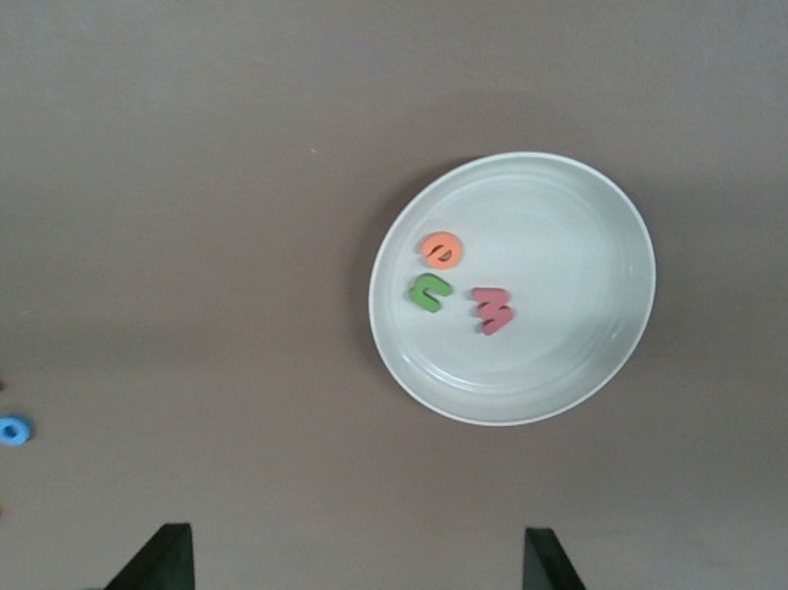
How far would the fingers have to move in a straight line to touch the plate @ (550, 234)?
0.283 m, roughly.
